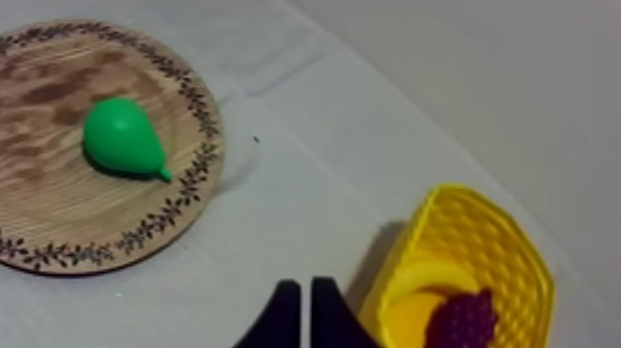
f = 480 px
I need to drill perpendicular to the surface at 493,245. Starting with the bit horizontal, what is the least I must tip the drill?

Approx. 7°.

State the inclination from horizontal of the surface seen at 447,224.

Approx. 81°.

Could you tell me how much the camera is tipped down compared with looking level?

Approx. 48°.

